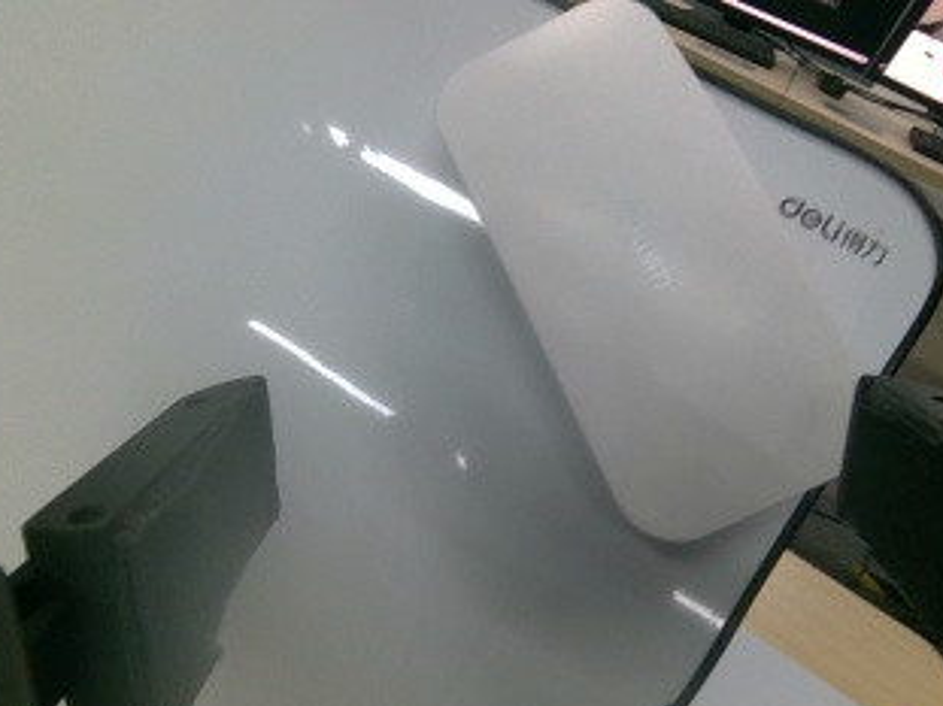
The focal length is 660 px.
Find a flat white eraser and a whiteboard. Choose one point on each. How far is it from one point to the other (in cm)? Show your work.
Flat white eraser: at (647, 274), depth ≈ 15.9 cm
Whiteboard: at (234, 274), depth ≈ 19.5 cm
Offset across the image ≈ 11.4 cm
Depth offset = 19.5 - 15.9 = 3.6 cm
Distance = √(offset across the image² + depth offset²) = √(11.4² + 3.6²) = 12.0 cm
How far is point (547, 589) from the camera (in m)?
0.17
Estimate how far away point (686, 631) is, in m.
0.16
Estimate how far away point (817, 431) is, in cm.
14.7
